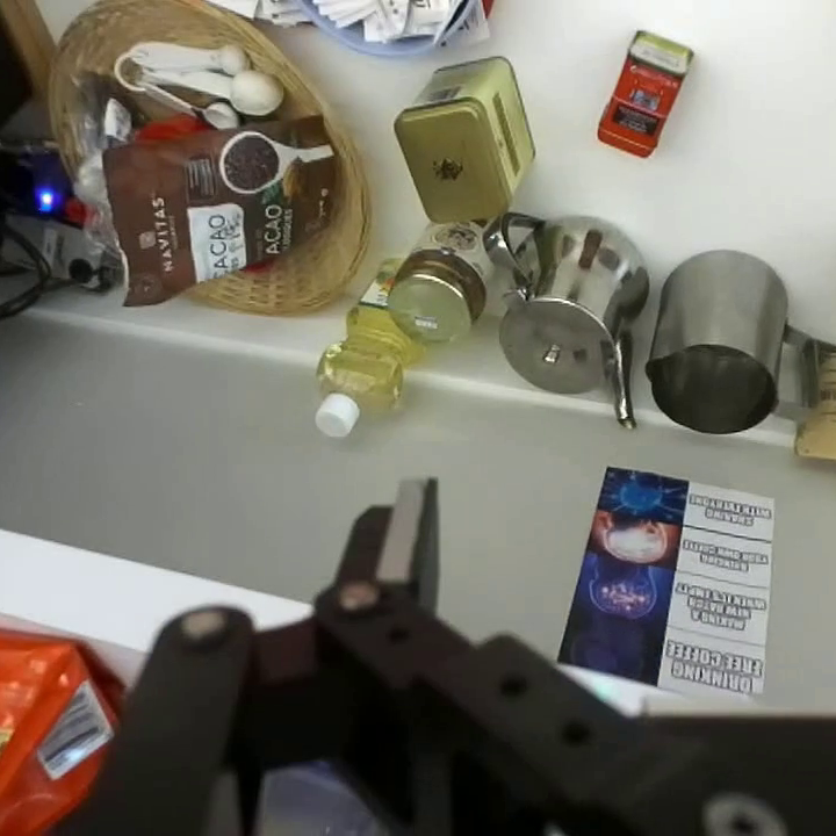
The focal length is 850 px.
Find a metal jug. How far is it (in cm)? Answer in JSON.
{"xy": [581, 274], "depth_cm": 65.3}
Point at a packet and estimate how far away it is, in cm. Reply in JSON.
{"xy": [220, 193], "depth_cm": 67.6}
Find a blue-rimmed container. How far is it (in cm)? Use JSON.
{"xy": [416, 44], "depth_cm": 59.0}
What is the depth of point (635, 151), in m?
0.623
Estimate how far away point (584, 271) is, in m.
0.656
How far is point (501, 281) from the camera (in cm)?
72.6
